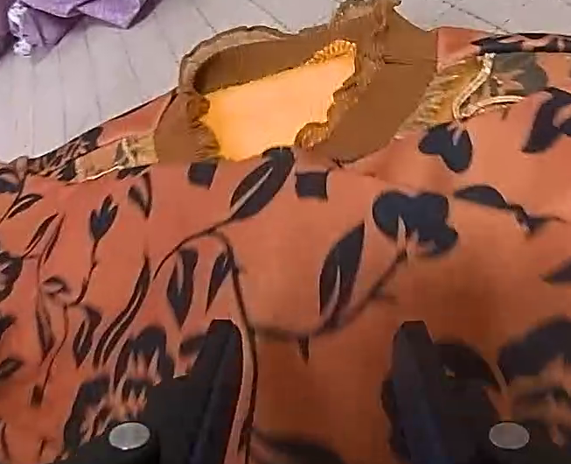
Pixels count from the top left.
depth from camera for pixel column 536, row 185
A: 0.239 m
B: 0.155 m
B
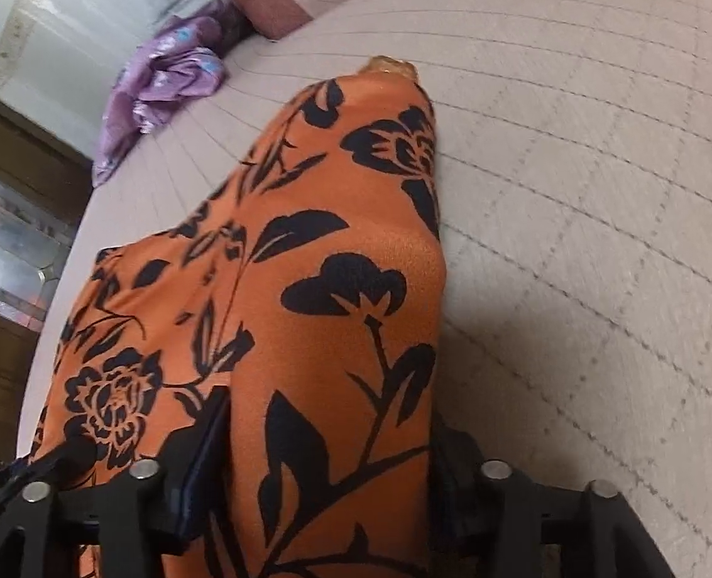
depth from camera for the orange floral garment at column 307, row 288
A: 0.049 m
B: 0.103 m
B
